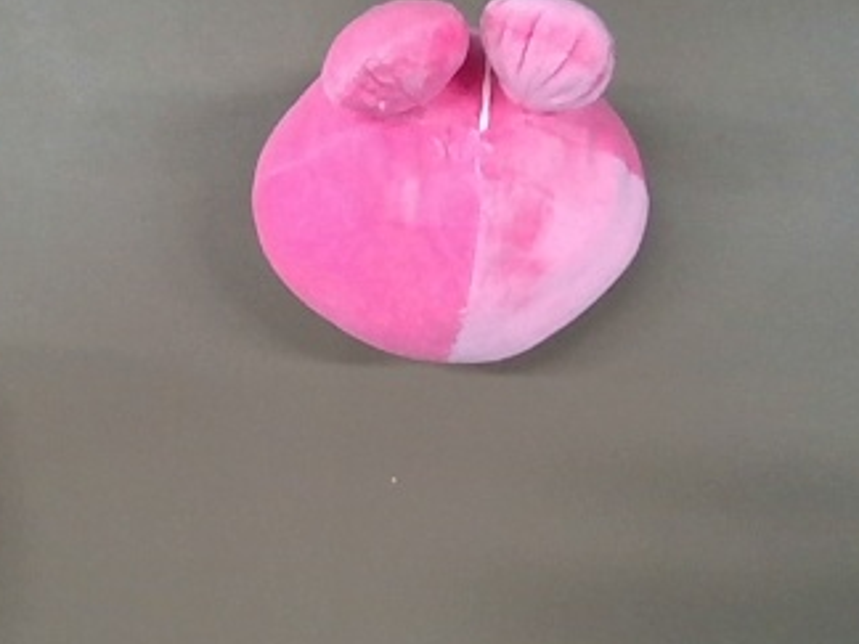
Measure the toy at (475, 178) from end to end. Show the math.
True span ≈ 18.5 cm
Edge pixels: (251, 191), (643, 170)
Span in pixels = √((643 - 251)² + (191 - 170)²) = 393 px
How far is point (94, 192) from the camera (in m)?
0.59
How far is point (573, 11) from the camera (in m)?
0.39
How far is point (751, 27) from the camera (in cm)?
54.5
